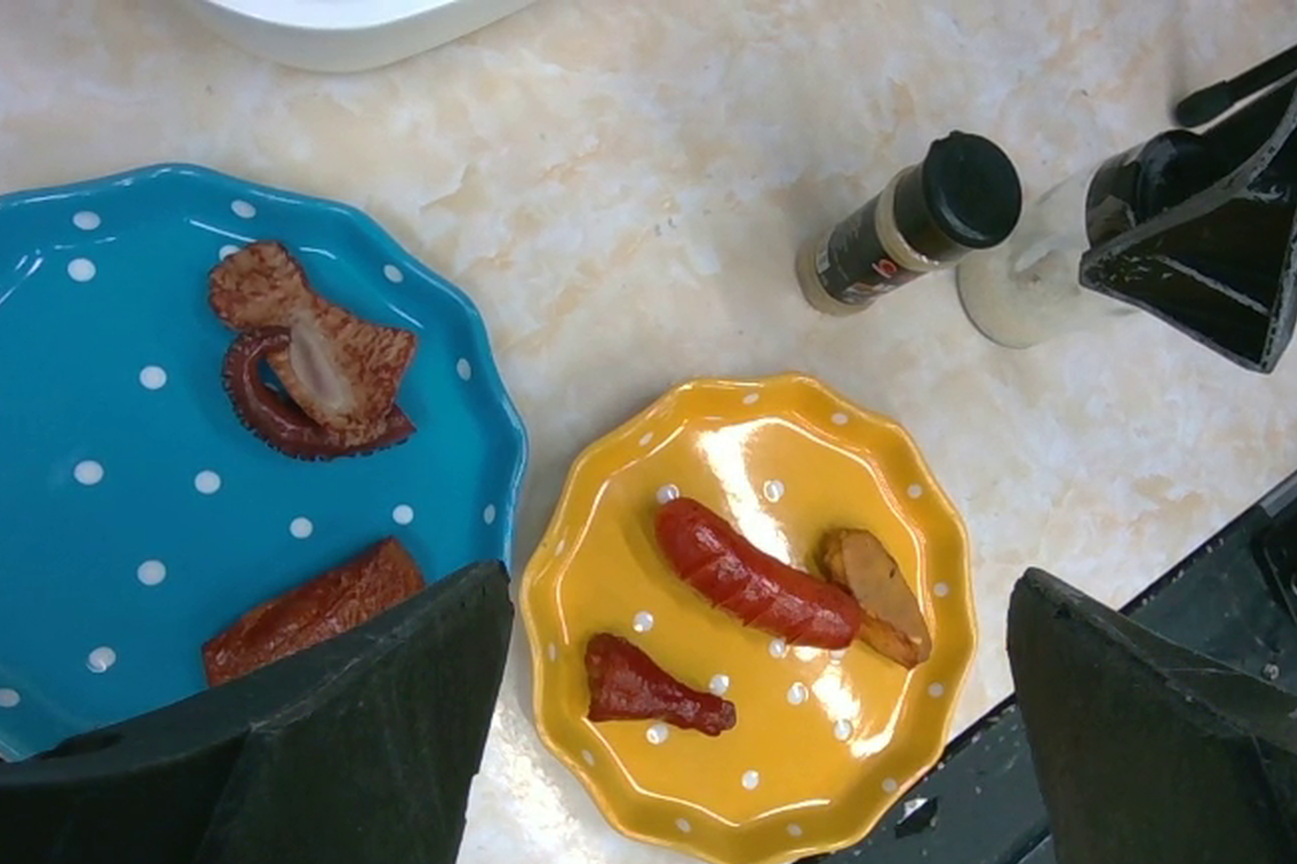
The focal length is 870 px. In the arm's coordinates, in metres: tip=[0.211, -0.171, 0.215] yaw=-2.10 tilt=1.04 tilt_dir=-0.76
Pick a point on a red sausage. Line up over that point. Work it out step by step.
Red sausage: at (763, 589)
Where the gripper would land: (565, 588)
Error right in the image ~ 0.071 m
Error up in the image ~ 0.000 m
Image right, in the arm's axes = (cos(yaw), sin(yaw)) = (cos(-2.10), sin(-2.10)) = (-0.505, -0.863)
Image up, in the arm's axes = (-sin(yaw), cos(yaw)) = (0.863, -0.505)
Move = error right * image right + error up * image up = 0.071 * (-0.505, -0.863) + 0.000 * (0.863, -0.505) = (-0.036, -0.061) m
Goal = tip + move = (0.211, -0.171) + (-0.036, -0.061) = (0.175, -0.232) m
Distance to move = sqrt((-0.036)**2 + (-0.061)**2) = 0.071 m
Lined up already (within 0.02 m)? 0.071 >= 0.02, so no
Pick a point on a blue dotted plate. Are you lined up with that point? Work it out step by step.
Blue dotted plate: at (104, 519)
Where the gripper would land: (565, 588)
Error right in the image ~ -0.149 m
Error up in the image ~ 0.021 m
Image right, in the arm's axes = (cos(yaw), sin(yaw)) = (cos(-2.10), sin(-2.10)) = (-0.505, -0.863)
Image up, in the arm's axes = (-sin(yaw), cos(yaw)) = (0.863, -0.505)
Move = error right * image right + error up * image up = -0.149 * (-0.505, -0.863) + 0.021 * (0.863, -0.505) = (0.093, 0.118) m
Goal = tip + move = (0.211, -0.171) + (0.093, 0.118) = (0.304, -0.053) m
Distance to move = sqrt(0.093**2 + 0.118**2) = 0.150 m
Lined up (within 0.02 m)? 0.150 >= 0.02, so no
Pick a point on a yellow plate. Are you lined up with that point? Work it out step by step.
Yellow plate: at (775, 793)
Where the gripper would land: (565, 588)
Error right in the image ~ 0.089 m
Error up in the image ~ -0.083 m
Image right, in the arm's axes = (cos(yaw), sin(yaw)) = (cos(-2.10), sin(-2.10)) = (-0.505, -0.863)
Image up, in the arm's axes = (-sin(yaw), cos(yaw)) = (0.863, -0.505)
Move = error right * image right + error up * image up = 0.089 * (-0.505, -0.863) + (-0.083) * (0.863, -0.505) = (-0.117, -0.035) m
Goal = tip + move = (0.211, -0.171) + (-0.117, -0.035) = (0.094, -0.206) m
Distance to move = sqrt((-0.117)**2 + (-0.035)**2) = 0.122 m
Lined up (within 0.02 m)? 0.122 >= 0.02, so no
